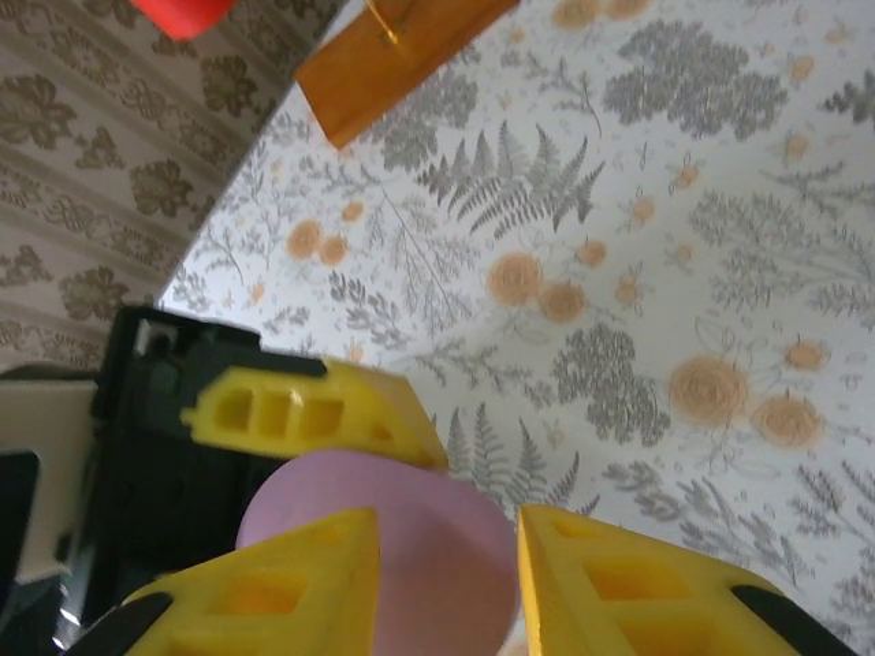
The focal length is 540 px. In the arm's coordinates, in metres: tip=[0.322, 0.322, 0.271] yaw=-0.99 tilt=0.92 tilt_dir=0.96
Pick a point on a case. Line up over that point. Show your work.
Case: at (409, 547)
Where the gripper would land: (483, 532)
Gap right in the picture ≈ -0.014 m
Gap up in the picture ≈ -0.003 m
Picture right, in the arm's axes = (cos(yaw), sin(yaw)) = (cos(-0.99), sin(-0.99)) = (0.549, -0.836)
Picture up, in the arm's axes = (-sin(yaw), cos(yaw)) = (0.836, 0.549)
Move = gap right × picture right + gap up × picture up = -0.014 × (0.549, -0.836) + (-0.003) × (0.836, 0.549) = (-0.010, 0.010) m
Target = tip + move = (0.322, 0.322) + (-0.010, 0.010) = (0.312, 0.332) m
Distance to move = √((-0.010)² + 0.010²) = 0.014 m
Lined up before the move (within 0.02 m)? 0.014 < 0.02, so yes
